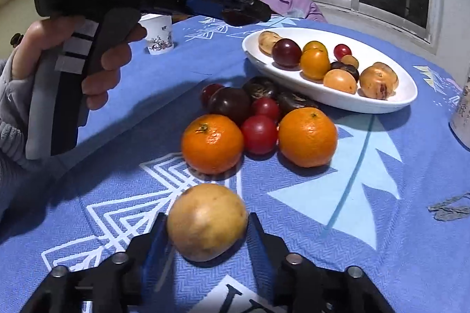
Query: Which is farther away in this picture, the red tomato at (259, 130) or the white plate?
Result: white plate
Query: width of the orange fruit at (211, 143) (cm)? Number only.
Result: 4.3
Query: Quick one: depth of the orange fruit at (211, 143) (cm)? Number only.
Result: 13.9
